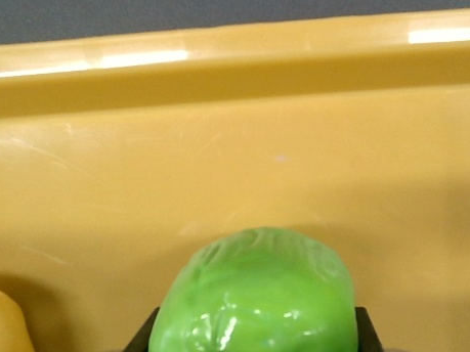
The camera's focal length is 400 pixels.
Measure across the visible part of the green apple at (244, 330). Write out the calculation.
True size ≈ 6.1 cm
Opposite edges: (153, 330), (355, 330)
Apparent size = 355 - 153 = 202 px
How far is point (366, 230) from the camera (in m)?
0.18
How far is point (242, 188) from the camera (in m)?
0.18
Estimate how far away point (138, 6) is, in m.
0.17
